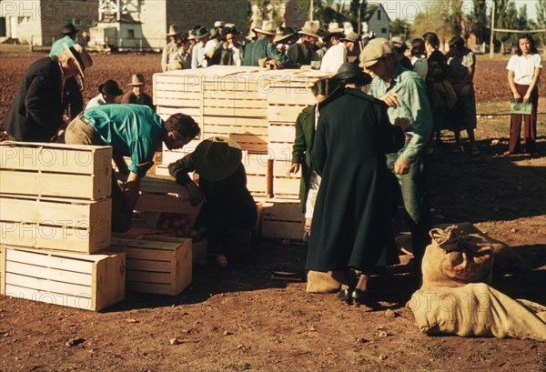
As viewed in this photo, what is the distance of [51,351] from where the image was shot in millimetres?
6250

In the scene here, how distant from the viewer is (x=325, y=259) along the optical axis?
694 cm

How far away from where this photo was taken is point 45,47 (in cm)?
6362

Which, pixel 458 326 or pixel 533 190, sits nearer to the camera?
pixel 458 326

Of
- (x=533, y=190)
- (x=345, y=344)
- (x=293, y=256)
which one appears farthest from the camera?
(x=533, y=190)

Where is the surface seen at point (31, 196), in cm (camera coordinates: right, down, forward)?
(-202, 9, 729)

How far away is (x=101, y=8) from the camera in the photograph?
235 feet

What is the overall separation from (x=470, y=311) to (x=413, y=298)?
579 millimetres

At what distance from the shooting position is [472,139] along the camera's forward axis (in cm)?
1505

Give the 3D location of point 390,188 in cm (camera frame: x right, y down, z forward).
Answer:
(96, 2, 708)

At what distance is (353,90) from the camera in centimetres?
697

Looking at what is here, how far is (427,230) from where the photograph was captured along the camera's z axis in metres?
7.91

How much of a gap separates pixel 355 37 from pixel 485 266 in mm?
8228

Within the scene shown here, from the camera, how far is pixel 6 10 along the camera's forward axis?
2891 inches

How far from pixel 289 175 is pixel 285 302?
2360 millimetres

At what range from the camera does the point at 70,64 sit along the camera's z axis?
861 cm

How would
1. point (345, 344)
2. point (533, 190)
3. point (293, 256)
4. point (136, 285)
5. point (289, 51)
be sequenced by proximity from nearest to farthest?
point (345, 344) < point (136, 285) < point (293, 256) < point (533, 190) < point (289, 51)

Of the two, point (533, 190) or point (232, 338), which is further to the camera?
point (533, 190)

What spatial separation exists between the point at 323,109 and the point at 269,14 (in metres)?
62.4

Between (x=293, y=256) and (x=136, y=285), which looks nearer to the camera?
(x=136, y=285)

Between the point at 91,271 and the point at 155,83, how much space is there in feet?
14.5

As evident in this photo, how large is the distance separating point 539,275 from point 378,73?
8.22 feet

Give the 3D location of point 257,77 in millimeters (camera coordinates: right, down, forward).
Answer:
(-175, -1265, 10172)
